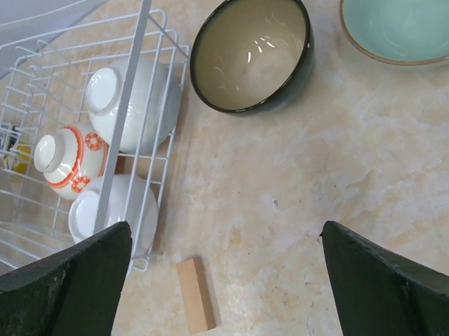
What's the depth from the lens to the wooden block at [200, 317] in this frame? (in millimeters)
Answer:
335 mm.
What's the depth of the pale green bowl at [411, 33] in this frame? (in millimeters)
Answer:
271 mm.
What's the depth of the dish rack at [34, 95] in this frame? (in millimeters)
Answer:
600 mm.
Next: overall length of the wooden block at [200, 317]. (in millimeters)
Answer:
75 mm.
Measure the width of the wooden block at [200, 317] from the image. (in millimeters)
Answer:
29 mm.
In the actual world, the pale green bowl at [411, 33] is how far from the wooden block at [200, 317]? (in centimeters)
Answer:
32.9 cm.
